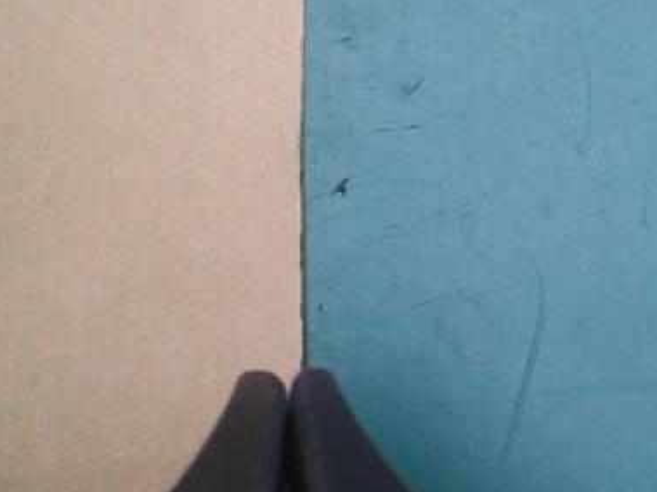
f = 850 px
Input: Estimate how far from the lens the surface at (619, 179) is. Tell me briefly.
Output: Roughly 8.9 inches from the viewpoint.
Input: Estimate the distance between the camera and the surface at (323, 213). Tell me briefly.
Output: Roughly 8.9 inches.
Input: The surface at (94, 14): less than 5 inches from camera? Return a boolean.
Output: false
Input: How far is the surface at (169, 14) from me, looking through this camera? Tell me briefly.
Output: About 9.3 inches from the camera.
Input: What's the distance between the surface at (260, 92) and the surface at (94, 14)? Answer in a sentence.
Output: I get 2.1 inches.
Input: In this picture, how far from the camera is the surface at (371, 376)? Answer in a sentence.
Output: The camera is 8.6 inches from the surface at (371, 376).
